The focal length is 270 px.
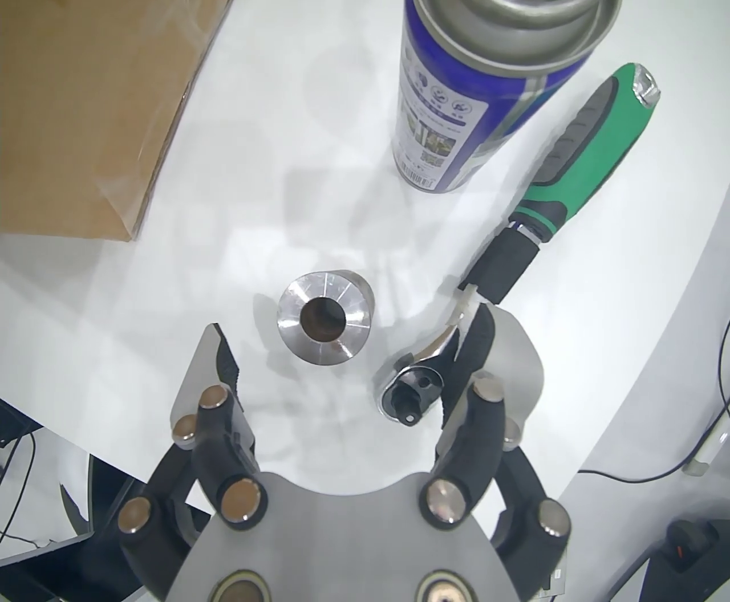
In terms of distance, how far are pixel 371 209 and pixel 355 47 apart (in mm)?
85

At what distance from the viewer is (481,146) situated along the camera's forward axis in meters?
0.08

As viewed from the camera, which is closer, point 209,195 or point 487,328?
point 487,328

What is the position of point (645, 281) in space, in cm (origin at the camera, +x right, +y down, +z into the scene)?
(15.5, -1.5, 13.9)

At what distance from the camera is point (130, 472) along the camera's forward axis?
0.651 feet

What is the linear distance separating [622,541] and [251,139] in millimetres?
1427

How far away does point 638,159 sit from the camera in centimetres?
12.9

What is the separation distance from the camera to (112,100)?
11.1 centimetres

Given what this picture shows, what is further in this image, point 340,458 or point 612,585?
point 612,585

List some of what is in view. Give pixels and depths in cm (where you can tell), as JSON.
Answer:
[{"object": "metal cylinder", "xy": [325, 320]}, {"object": "green-handled ratchet", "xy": [587, 126], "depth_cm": 10.7}, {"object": "spray can", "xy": [457, 103], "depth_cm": 6.2}]

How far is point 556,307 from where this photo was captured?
0.479 feet

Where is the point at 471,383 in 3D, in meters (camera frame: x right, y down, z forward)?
(0.036, 0.024, 0.087)

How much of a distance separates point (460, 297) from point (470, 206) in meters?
0.05

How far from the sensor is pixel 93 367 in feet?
0.61

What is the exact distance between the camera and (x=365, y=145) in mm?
142

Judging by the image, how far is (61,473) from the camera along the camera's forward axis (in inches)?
19.41

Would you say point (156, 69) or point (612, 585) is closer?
point (156, 69)

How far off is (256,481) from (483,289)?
0.12 metres
